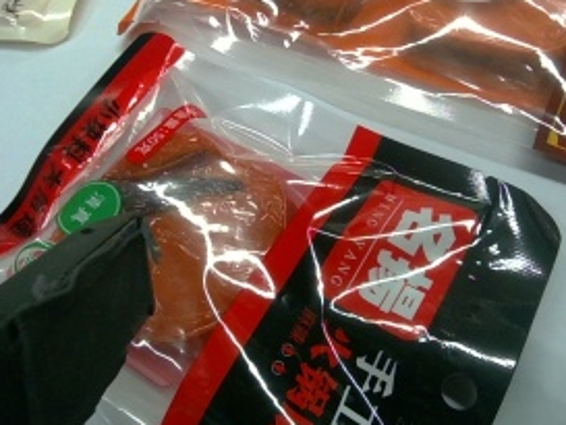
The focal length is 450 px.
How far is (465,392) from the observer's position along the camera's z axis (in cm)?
10.1

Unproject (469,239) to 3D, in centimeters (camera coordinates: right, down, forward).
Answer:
(5.1, 0.7, 11.8)

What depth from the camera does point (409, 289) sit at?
11.3cm

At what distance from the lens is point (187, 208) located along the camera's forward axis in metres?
0.13

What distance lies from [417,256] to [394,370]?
0.03 m

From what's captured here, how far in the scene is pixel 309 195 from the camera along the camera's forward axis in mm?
128

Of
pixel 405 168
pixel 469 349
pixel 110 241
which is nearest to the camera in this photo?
pixel 110 241

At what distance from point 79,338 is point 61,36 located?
6.82 inches

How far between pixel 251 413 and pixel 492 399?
5.5cm

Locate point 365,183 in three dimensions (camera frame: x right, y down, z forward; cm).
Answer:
(2.4, -0.8, 13.0)

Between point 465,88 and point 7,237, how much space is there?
15.0 centimetres

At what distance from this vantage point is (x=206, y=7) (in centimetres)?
17.7

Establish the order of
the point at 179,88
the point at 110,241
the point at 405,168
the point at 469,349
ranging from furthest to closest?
the point at 179,88, the point at 405,168, the point at 469,349, the point at 110,241

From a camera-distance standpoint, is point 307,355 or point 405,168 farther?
point 405,168

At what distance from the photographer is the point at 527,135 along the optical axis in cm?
14.3

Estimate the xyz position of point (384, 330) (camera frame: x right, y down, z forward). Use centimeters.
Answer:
(2.5, 2.9, 10.9)

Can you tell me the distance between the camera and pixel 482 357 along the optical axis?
0.10 meters

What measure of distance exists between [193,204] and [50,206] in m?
0.04

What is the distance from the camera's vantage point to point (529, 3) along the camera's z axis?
0.489 feet

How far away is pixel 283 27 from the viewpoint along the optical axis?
6.93 inches

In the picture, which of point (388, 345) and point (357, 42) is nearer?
point (388, 345)

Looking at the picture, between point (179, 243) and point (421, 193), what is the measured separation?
68mm
